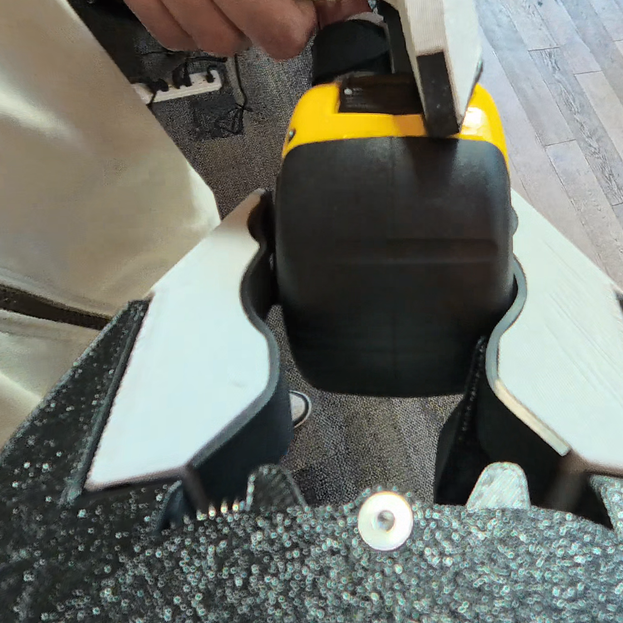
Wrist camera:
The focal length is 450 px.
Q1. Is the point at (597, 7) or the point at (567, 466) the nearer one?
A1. the point at (567, 466)

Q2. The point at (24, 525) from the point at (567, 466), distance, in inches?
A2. roughly 2.7 in

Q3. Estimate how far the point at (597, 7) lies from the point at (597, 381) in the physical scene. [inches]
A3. roughly 101.0 in

